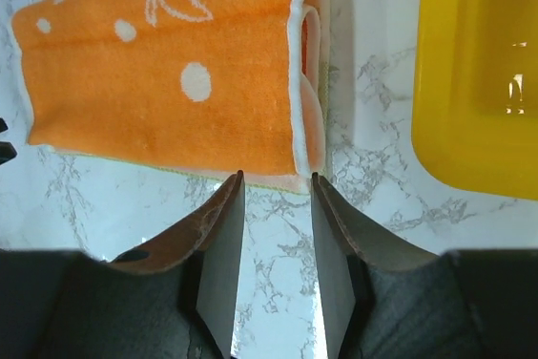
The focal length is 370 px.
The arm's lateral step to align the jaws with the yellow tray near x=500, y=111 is 4.0 inches to the right.
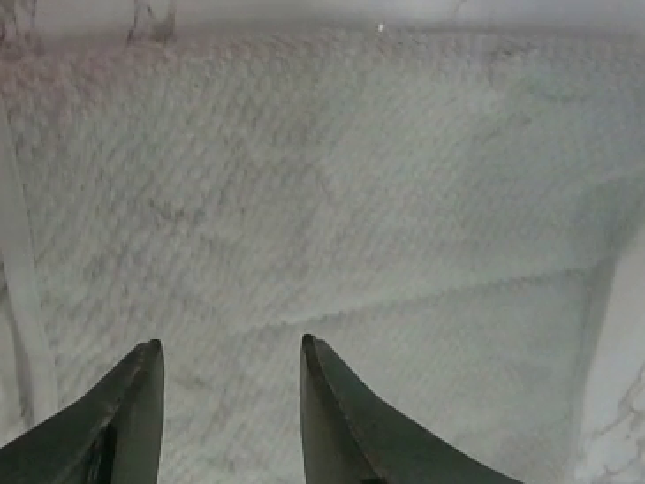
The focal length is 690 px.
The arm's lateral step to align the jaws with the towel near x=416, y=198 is 2.4 inches to the right.
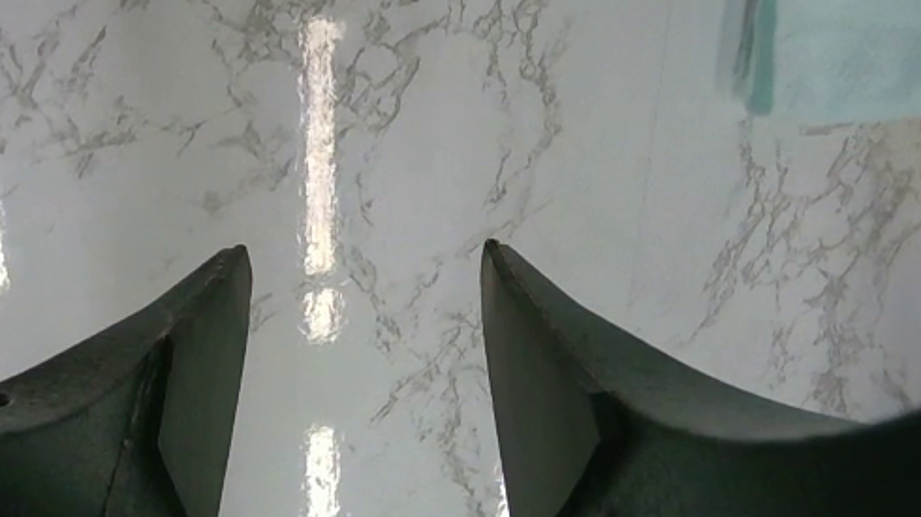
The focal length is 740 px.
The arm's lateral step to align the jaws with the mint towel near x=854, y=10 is 8.6 inches to the right.
